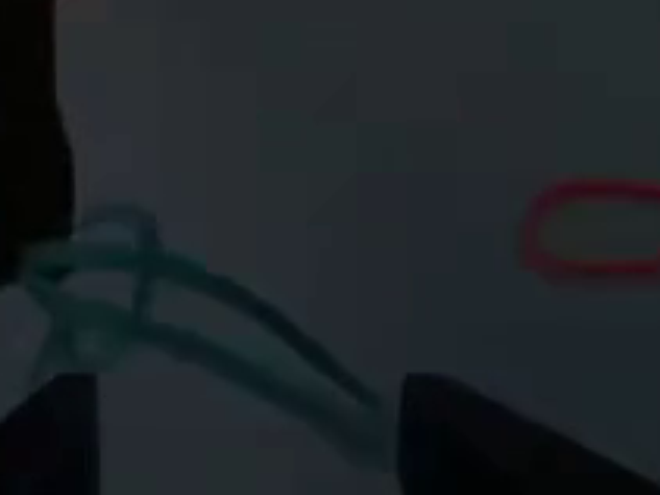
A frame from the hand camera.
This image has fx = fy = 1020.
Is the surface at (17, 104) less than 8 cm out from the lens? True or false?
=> False.
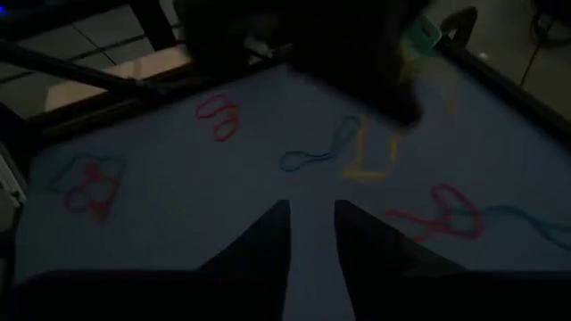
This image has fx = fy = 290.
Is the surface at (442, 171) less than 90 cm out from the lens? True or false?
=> True.
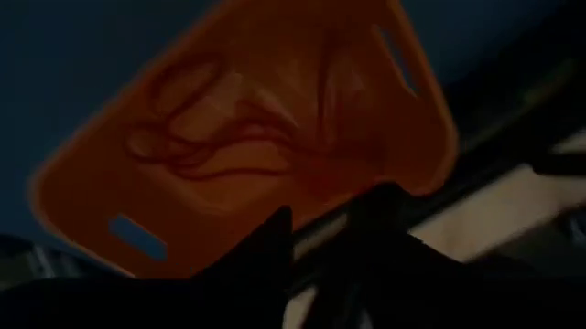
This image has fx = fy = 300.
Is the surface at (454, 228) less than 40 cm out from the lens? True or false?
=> True.
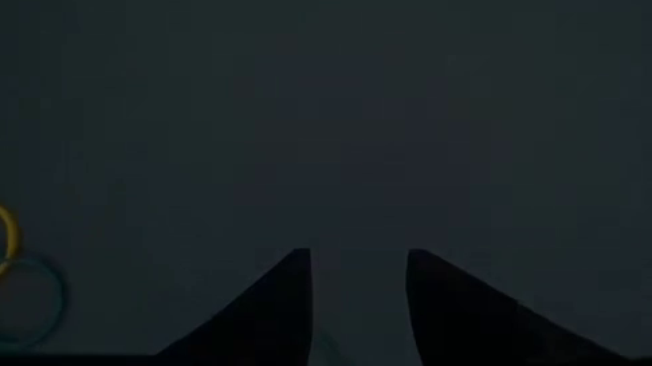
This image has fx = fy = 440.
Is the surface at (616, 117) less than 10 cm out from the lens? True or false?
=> False.
